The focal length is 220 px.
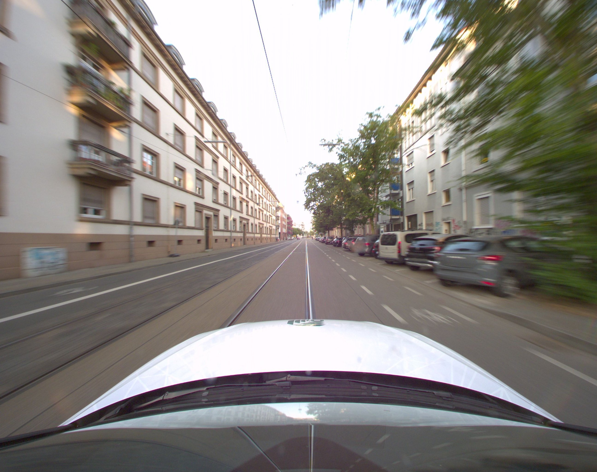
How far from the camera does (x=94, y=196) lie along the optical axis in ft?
37.4

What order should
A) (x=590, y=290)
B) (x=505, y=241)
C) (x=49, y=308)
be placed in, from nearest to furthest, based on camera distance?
(x=590, y=290) → (x=49, y=308) → (x=505, y=241)

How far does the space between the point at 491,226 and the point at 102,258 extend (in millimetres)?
21165

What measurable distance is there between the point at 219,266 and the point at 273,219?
6257 cm

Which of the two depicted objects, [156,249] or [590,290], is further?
[156,249]

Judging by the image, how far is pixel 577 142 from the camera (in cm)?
381

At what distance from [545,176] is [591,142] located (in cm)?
146

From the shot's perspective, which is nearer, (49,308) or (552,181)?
(552,181)

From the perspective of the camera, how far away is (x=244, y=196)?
38.6m

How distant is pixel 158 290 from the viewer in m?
6.53

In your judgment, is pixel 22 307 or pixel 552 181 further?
pixel 22 307

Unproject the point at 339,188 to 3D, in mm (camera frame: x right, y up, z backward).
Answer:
(3283, 3990, -19699)

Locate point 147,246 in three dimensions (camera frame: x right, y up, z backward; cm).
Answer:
(-1030, -81, -1480)

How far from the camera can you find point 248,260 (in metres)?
14.3

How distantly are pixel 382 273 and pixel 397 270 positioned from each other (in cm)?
104

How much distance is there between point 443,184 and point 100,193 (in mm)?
22211

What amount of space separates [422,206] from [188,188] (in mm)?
21273

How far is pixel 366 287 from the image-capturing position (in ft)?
22.1

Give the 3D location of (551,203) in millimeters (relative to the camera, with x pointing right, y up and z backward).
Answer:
(5001, 621, -4496)

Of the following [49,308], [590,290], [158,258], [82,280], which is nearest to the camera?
[590,290]

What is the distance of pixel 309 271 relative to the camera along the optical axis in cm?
953

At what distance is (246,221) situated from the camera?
1541 inches

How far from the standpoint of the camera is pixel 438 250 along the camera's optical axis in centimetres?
674
